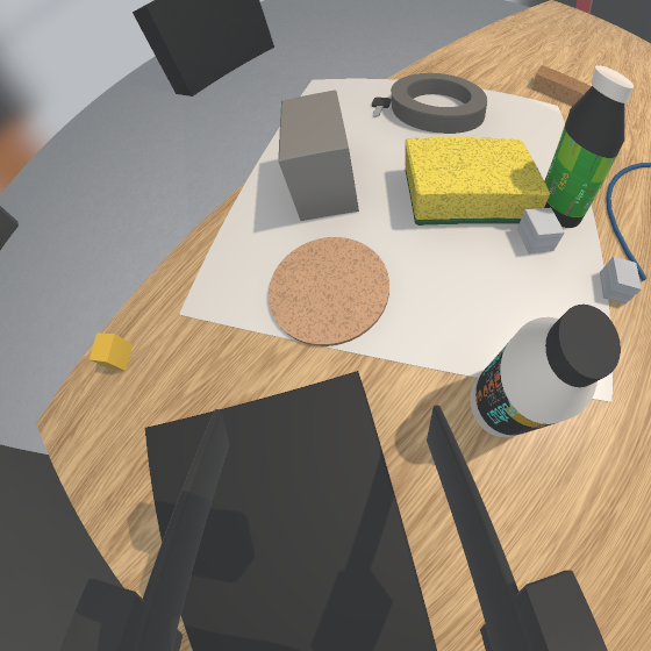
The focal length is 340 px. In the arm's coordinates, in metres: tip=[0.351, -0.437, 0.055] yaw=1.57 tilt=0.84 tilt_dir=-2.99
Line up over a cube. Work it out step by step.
Cube: pixel (539, 230)
Going straight down, the gripper lands at: (339, 435)
Offset right in the image ≈ 0.156 m
Offset up in the image ≈ 0.135 m
Image right, in the arm's axes = (cos(yaw), sin(yaw)) = (cos(1.57), sin(1.57)) = (0.001, 1.000)
Image up, in the arm's axes = (-sin(yaw), cos(yaw)) = (-1.000, 0.001)
Move = offset right × image right + offset up × image up = 0.156 × (0.001, 1.000) + 0.135 × (-1.000, 0.001) = (-0.135, 0.156) m
Target = tip + move = (0.351, -0.437) + (-0.135, 0.156) = (0.216, -0.281) m
Length of the move = √((-0.135)² + 0.156²) = 0.206 m
Already lined up (within 0.02 m)? 0.206 ≥ 0.02, so no
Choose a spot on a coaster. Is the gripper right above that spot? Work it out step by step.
Coaster: pixel (329, 291)
Going straight down, the gripper lands at: (339, 435)
Offset right in the image ≈ -0.011 m
Offset up in the image ≈ 0.110 m
Image right, in the arm's axes = (cos(yaw), sin(yaw)) = (cos(1.57), sin(1.57)) = (0.001, 1.000)
Image up, in the arm's axes = (-sin(yaw), cos(yaw)) = (-1.000, 0.001)
Move = offset right × image right + offset up × image up = -0.011 × (0.001, 1.000) + 0.110 × (-1.000, 0.001) = (-0.110, -0.011) m
Target = tip + move = (0.351, -0.437) + (-0.110, -0.011) = (0.241, -0.448) m
Length of the move = √((-0.110)² + (-0.011)²) = 0.111 m
Lined up (within 0.02 m)? 0.111 ≥ 0.02, so no
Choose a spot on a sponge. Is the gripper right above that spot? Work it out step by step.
Sponge: pixel (471, 180)
Going straight down, the gripper lands at: (339, 435)
Offset right in the image ≈ 0.108 m
Offset up in the image ≈ 0.177 m
Image right, in the arm's axes = (cos(yaw), sin(yaw)) = (cos(1.57), sin(1.57)) = (0.001, 1.000)
Image up, in the arm's axes = (-sin(yaw), cos(yaw)) = (-1.000, 0.001)
Move = offset right × image right + offset up × image up = 0.108 × (0.001, 1.000) + 0.177 × (-1.000, 0.001) = (-0.177, 0.108) m
Target = tip + move = (0.351, -0.437) + (-0.177, 0.108) = (0.174, -0.329) m
Length of the move = √((-0.177)² + 0.108²) = 0.207 m
Lined up (within 0.02 m)? 0.207 ≥ 0.02, so no
